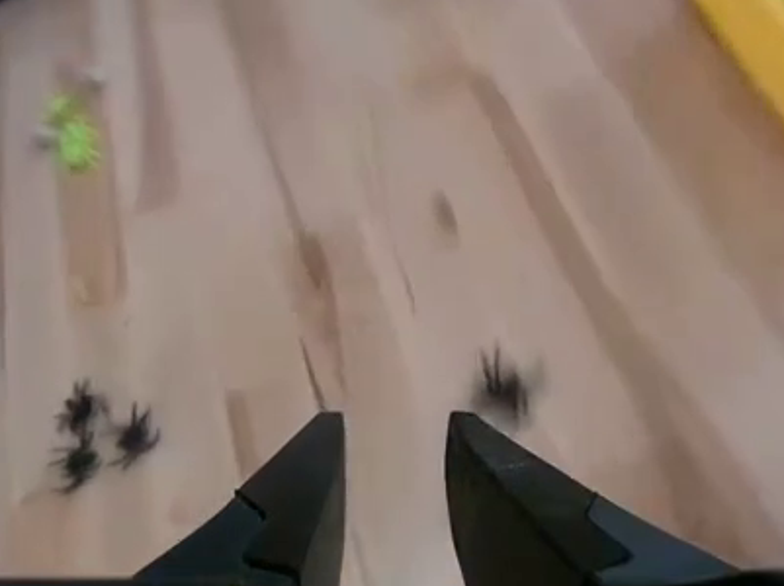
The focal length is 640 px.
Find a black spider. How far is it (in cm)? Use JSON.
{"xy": [85, 403], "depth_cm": 32.9}
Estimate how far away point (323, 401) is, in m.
0.283
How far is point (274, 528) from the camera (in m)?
0.067
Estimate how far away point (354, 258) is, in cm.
30.4
